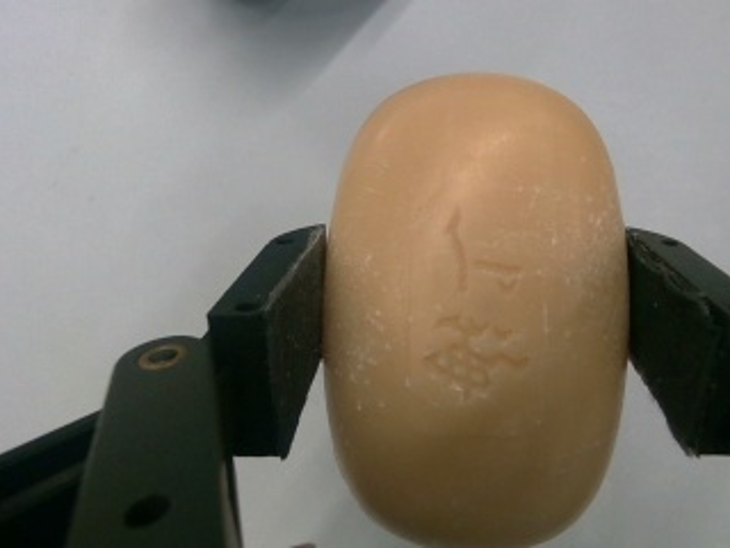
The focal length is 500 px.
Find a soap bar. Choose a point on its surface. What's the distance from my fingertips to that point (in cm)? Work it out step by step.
Where the fingertips would meet: at (462, 252), depth ≈ 10.8 cm
Soap bar: at (475, 313), depth ≈ 7.8 cm
Ahead = object depth - fingertip depth = 7.8 - 10.8 = -3.0 cm
Right of the fingertips ≈ 0.1 cm
Down from the fingertips ≈ 1.1 cm
Total distance = √(ahead² + right² + down²) = √((-3.0)² + 0.1² + 1.1²) = 3.2 cm
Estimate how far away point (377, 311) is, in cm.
8.1
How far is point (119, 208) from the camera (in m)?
0.189
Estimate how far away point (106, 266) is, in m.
0.185
